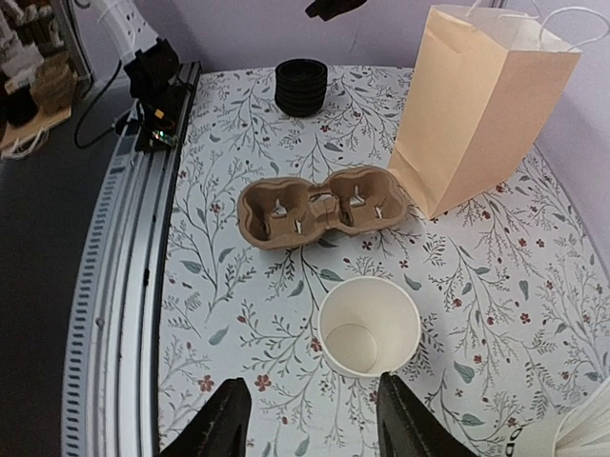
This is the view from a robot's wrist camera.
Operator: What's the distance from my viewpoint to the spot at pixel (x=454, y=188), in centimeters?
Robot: ~39.8 centimeters
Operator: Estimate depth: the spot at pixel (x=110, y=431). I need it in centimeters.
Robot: ~27.2 centimeters
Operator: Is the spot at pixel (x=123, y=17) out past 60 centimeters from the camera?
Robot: nope
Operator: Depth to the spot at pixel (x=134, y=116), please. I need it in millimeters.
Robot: ~567 millimeters
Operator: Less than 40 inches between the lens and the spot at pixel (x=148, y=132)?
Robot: yep
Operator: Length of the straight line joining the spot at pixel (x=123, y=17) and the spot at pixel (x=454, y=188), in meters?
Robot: ~0.550 meters
